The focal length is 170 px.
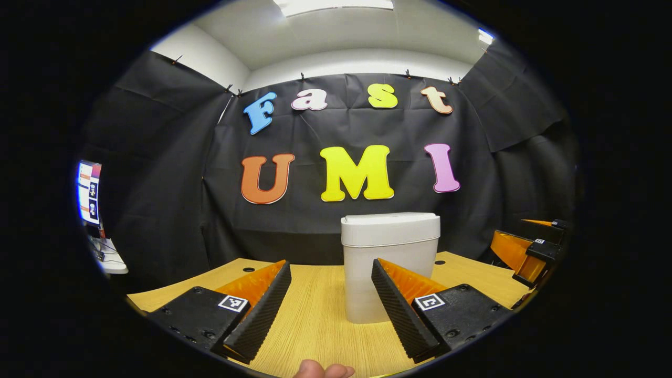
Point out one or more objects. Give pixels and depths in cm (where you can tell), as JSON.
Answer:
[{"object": "monitor", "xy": [88, 191]}, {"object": "lid", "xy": [390, 227], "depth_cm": 25.2}]

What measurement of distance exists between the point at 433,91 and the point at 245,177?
1.326 meters

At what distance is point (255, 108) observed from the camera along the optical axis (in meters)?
0.879

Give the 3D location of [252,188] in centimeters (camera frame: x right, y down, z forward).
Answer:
(-40.2, -2.3, 75.9)

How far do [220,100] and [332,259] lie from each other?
134.5 centimetres

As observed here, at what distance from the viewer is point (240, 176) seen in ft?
2.607

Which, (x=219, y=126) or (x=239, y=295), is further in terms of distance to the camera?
(x=219, y=126)

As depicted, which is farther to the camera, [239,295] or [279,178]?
[279,178]

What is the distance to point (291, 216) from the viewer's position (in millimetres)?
721

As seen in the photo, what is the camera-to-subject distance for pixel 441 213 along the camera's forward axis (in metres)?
0.692

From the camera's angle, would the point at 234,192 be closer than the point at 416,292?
No

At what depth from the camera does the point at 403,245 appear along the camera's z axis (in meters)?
0.248

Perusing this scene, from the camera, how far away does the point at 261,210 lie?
0.729 m

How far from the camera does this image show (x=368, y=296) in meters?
0.252

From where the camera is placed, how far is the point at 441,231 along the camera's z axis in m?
0.683

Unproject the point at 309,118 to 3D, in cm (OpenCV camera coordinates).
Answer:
(-13.4, -46.3, 83.6)

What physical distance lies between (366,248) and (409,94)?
1055 mm

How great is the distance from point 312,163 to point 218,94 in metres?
0.969
